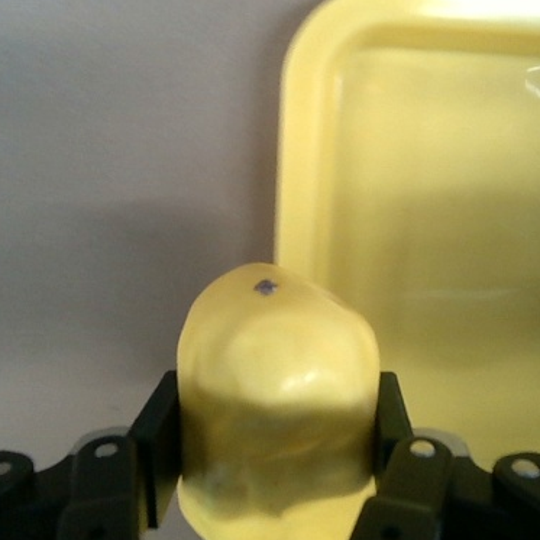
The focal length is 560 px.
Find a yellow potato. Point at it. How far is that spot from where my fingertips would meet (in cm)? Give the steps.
Where the fingertips would meet: at (280, 425), depth ≈ 16.4 cm
Yellow potato: at (278, 403), depth ≈ 13.1 cm
Forward = object depth - fingertip depth = 13.1 - 16.4 = -3.3 cm
Right of the fingertips ≈ 0.2 cm
Down from the fingertips ≈ -1.8 cm
Straight-line distance = √(forward² + right² + down²) = √((-3.3)² + 0.2² + (-1.8)²) = 3.8 cm
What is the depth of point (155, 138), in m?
0.237
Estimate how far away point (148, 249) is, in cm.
25.3
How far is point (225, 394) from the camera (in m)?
0.133
